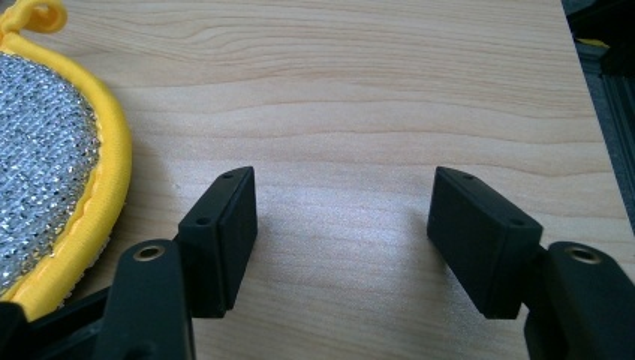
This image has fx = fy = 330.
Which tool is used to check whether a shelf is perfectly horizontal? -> A spirit level.
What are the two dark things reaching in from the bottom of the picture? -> The gripper's fingers.
Could you check if the scrubber at (51, 173) is closer to the camera than 4cm? -> No
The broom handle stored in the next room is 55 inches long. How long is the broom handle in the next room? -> 55 inches
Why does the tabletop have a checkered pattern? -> It doesn't; it has a wood-grain pattern.
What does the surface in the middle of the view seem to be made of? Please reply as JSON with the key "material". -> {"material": "wood or wood-look laminate"}
